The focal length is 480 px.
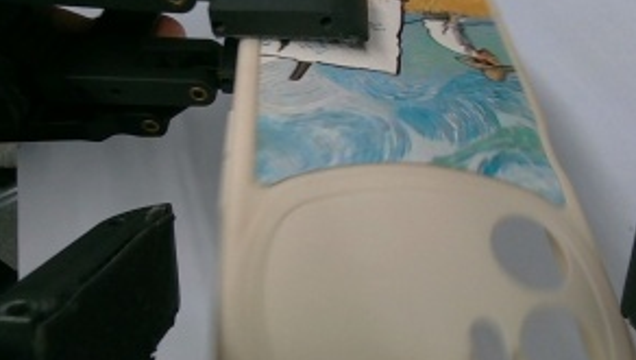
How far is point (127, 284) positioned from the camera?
0.07 metres

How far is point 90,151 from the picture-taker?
0.28 meters

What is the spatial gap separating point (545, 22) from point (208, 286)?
21.2 cm

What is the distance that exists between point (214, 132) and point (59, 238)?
0.10 meters

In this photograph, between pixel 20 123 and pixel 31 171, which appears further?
pixel 31 171

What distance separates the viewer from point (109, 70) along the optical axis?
0.15 metres

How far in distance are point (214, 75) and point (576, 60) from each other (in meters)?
0.17

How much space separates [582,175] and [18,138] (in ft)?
0.68

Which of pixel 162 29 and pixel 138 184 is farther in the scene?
pixel 138 184

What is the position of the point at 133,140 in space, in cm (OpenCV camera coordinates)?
(-10.3, -2.2, 27.6)

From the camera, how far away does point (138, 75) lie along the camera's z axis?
5.77 inches

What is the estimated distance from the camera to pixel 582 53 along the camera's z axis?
0.22m

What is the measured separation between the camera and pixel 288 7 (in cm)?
12.5

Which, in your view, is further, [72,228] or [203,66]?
[72,228]

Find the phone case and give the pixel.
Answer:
[404,241]

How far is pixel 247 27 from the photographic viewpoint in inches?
5.15

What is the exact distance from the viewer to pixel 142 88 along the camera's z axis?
14.7 cm

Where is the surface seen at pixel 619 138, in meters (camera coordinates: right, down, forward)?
(0.130, -0.018, 0.194)
